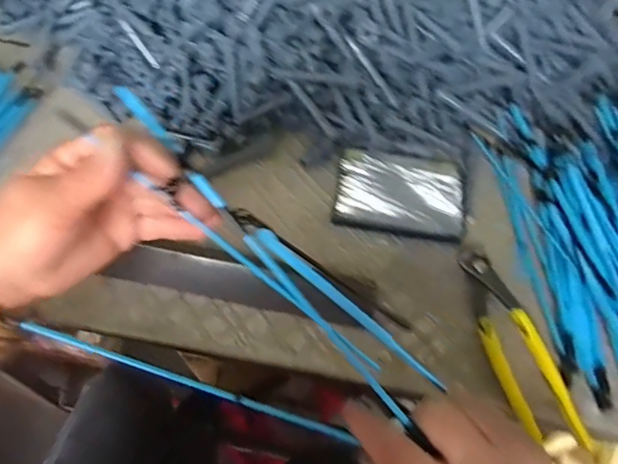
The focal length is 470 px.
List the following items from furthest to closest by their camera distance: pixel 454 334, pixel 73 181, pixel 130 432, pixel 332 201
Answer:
pixel 130 432
pixel 332 201
pixel 454 334
pixel 73 181

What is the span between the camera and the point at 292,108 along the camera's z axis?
0.524 metres

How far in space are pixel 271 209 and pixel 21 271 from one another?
9.72 inches

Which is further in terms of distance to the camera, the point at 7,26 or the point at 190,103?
the point at 7,26

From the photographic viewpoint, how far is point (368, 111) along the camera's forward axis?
1.698 ft

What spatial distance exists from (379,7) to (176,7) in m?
0.241

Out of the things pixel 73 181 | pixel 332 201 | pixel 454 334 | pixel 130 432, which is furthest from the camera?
pixel 130 432

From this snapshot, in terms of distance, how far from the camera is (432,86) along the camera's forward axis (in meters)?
0.539

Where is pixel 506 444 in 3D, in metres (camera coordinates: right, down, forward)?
(0.098, 0.106, 0.252)

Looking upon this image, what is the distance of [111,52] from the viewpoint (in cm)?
52.8

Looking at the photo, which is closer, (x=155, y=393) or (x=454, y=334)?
(x=454, y=334)

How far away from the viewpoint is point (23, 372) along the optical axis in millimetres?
871

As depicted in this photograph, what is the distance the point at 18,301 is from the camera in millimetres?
254

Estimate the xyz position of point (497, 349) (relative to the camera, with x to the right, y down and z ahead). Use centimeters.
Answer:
(15.0, 9.4, 40.1)

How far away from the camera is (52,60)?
56.2 cm

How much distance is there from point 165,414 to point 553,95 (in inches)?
23.24

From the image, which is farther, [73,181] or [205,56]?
[205,56]

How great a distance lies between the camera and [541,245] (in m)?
0.461

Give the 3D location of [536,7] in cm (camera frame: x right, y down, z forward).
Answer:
(27.0, -27.0, 58.8)

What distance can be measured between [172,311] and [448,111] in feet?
1.207

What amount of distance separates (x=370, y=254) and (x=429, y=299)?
65 millimetres

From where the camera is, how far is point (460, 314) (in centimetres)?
42.4

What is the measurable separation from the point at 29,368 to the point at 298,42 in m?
0.798
